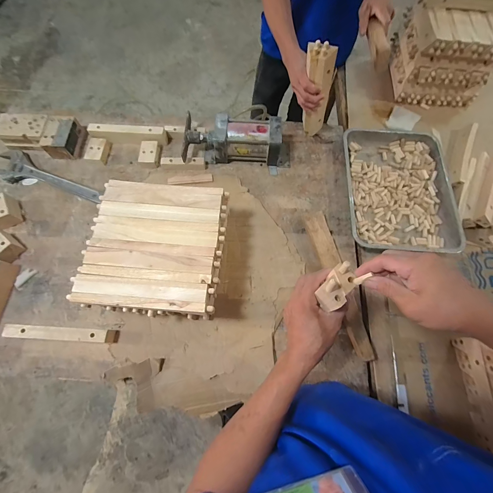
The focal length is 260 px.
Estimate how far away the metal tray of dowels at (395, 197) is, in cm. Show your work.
Edges: (402, 131), (402, 250)
True span: about 34.4 cm
Apparent span = 250 - 131 = 119 px
Depth = focal length * true span / apparent span = 260 * 34.4 / 119 = 75.2 cm
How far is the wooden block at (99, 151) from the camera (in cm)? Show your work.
Edges: (85, 147), (110, 153)
True span: about 7.7 cm
Apparent span = sqrt((110 - 85)^2 + (153 - 147)^2) = 26 px
Depth = focal length * true span / apparent span = 260 * 7.7 / 26 = 77.0 cm
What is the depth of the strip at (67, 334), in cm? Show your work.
Edges: (2, 331), (118, 337)
True span: about 26.1 cm
Apparent span = sqrt((118 - 2)^2 + (337 - 331)^2) = 116 px
Depth = focal length * true span / apparent span = 260 * 26.1 / 116 = 58.5 cm
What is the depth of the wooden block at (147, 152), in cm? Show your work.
Edges: (149, 140), (149, 167)
True span: about 7.8 cm
Apparent span = 167 - 140 = 27 px
Depth = focal length * true span / apparent span = 260 * 7.8 / 27 = 75.1 cm
